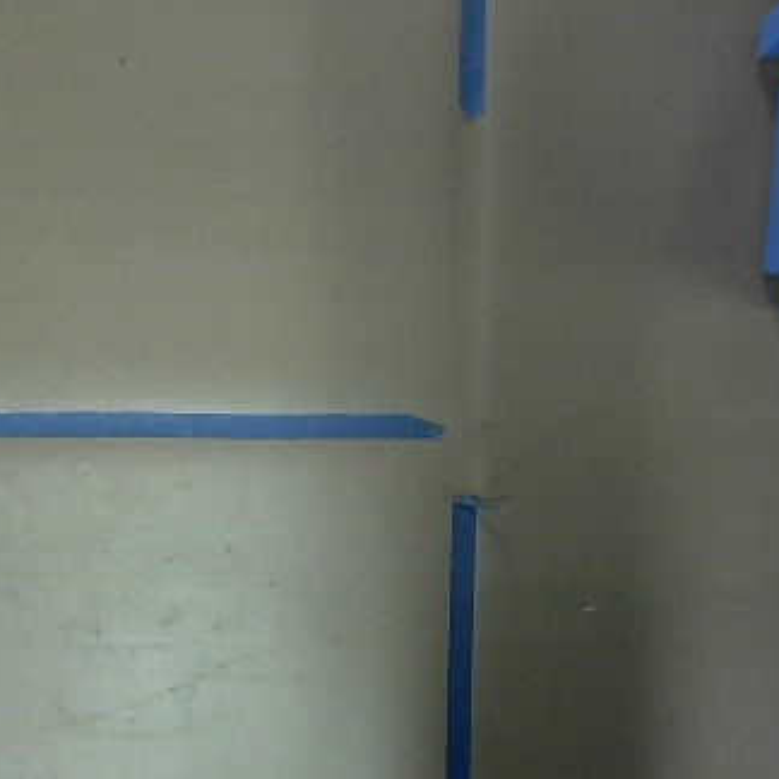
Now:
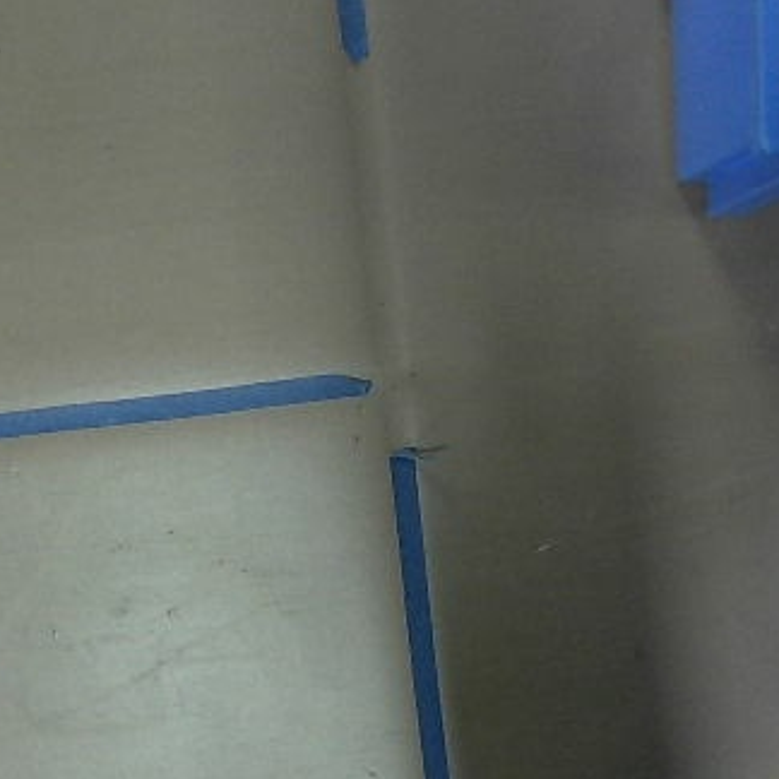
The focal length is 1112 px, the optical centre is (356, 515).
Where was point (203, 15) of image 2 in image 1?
[327, 54]
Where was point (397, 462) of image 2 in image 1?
[459, 508]
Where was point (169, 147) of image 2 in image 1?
[277, 176]
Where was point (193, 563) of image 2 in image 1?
[245, 582]
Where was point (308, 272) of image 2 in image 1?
[397, 314]
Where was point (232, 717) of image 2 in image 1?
[263, 738]
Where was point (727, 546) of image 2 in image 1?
[766, 629]
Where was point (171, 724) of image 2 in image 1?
[202, 738]
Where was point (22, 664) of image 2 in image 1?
[62, 662]
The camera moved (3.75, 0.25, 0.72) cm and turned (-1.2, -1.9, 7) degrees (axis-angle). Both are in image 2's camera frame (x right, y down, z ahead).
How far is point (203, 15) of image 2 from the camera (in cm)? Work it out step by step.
Match in image 1: (327, 54)
Lens distortion: small
With the camera's turn undone = (327, 54) rotated by (1.2, 1.9, -7) degrees = (306, 32)
Disparity in x = 306 - 203 = 103 px
Pixels from centre = 306 - 356 = -50 px
Depth = (focal length × move right - pixels from centre × move ahead) / disparity = (1112 × 3.75 - (-50) × 0.72) / 103 = (4170 - (-36)) / 103 = 4206 / 103 = 40.8 cm
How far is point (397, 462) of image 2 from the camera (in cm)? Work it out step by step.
Match in image 1: (459, 508)
Lens distortion: small
With the camera's turn undone = (459, 508) rotated by (1.2, 1.9, -7) degrees = (493, 470)
Disparity in x = 493 - 397 = 96 px
Pixels from centre = 493 - 356 = 137 px
Depth = (focal length × move right - pixels from centre × move ahead) / disparity = (1112 × 3.75 - 137 × 0.72) / 96 = (4170 - 98.64) / 96 = 4071.36 / 96 = 42.4 cm
